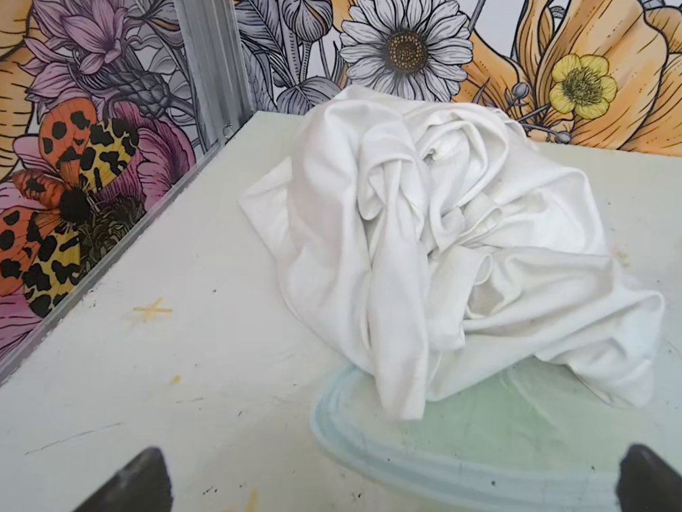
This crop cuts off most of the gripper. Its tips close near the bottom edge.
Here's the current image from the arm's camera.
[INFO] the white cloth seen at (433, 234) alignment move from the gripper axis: 19 millimeters right, 20 millimeters down.
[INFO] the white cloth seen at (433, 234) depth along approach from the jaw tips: 135 millimeters.
